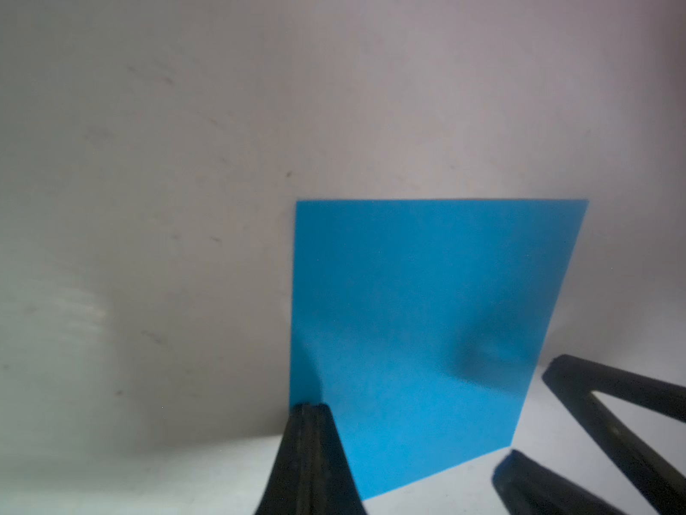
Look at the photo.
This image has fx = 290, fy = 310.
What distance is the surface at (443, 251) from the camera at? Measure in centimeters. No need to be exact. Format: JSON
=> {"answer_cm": 10}
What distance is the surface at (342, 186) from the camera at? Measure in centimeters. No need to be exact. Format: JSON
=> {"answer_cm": 8}
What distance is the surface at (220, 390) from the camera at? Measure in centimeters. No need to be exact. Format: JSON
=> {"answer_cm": 8}
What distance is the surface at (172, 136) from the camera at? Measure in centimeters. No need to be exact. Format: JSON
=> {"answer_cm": 6}
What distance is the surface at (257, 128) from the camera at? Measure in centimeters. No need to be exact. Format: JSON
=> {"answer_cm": 6}
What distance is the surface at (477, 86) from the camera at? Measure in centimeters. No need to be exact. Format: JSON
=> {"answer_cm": 8}
